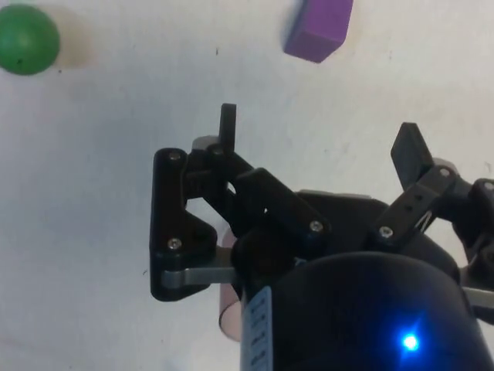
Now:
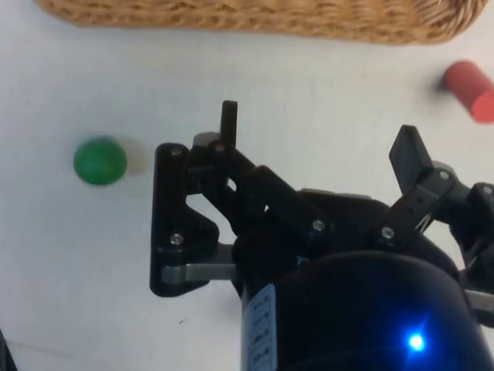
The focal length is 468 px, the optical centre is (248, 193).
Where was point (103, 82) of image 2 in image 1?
out of view
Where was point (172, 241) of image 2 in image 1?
moved
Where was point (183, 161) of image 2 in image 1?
moved
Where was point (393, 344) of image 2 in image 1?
on the gripper
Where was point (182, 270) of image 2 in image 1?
moved
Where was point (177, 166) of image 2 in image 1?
moved
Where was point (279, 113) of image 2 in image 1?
out of view
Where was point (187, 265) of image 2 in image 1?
moved
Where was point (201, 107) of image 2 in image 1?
out of view
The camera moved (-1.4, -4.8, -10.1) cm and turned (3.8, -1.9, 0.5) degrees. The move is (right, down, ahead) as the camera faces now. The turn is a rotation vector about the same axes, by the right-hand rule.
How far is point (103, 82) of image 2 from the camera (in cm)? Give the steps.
In image 1: out of view, so can't triangulate
Depth by eye ≈ 38.9 cm
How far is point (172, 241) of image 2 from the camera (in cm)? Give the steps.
In image 1: it moved, so can't triangulate
Depth by eye ≈ 14.5 cm
